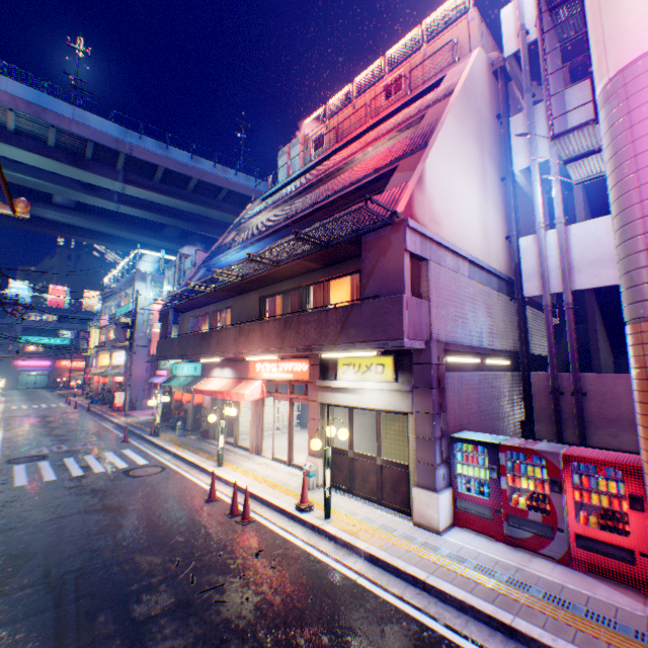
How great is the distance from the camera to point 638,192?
549 centimetres

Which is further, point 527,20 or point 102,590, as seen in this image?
point 527,20

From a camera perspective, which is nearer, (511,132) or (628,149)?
(628,149)

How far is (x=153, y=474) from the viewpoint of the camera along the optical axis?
11969mm

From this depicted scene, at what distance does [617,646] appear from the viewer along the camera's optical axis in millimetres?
4344

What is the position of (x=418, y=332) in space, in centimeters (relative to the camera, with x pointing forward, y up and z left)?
(788, -21, -230)

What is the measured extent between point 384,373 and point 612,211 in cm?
579

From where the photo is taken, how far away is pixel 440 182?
948 cm

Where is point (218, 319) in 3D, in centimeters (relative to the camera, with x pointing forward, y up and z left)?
(1845, 26, 603)

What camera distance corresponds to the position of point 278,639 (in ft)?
15.4

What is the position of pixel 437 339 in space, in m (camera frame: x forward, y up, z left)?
(8.43, -0.41, -2.96)

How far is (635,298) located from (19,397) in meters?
59.7

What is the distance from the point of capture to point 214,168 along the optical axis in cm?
3719

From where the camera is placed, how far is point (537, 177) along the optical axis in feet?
35.1

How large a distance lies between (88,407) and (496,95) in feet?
122

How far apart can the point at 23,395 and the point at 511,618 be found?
61572 mm

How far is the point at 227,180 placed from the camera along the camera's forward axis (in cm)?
3800

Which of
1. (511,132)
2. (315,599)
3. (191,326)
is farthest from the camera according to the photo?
(191,326)

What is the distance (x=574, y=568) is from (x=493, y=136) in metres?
14.6

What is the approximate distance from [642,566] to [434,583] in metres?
3.42

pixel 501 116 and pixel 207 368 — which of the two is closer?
pixel 501 116

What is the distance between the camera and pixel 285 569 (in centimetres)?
632

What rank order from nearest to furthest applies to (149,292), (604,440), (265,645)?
(265,645) → (604,440) → (149,292)
